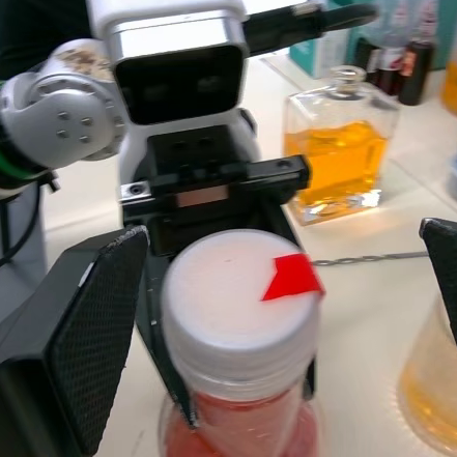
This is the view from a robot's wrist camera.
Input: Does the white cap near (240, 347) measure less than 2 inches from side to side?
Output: Yes.
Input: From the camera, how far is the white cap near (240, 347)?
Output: It's 3.1 inches away.
